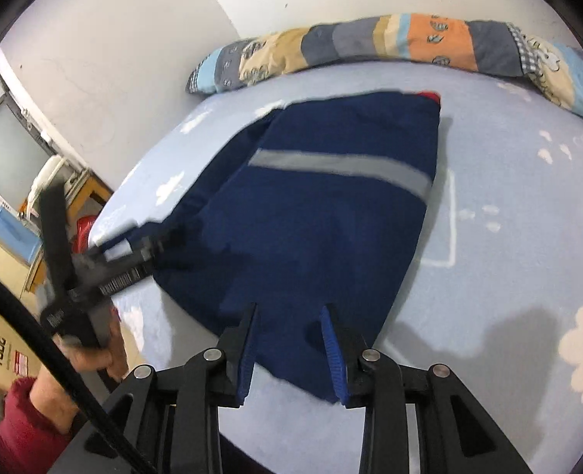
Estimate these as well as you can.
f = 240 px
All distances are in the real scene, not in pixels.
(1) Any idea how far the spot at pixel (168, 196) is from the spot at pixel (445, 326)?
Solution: 0.520 m.
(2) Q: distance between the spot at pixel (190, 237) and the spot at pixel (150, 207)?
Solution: 0.311 m.
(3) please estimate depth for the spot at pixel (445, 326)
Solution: 0.149 m.
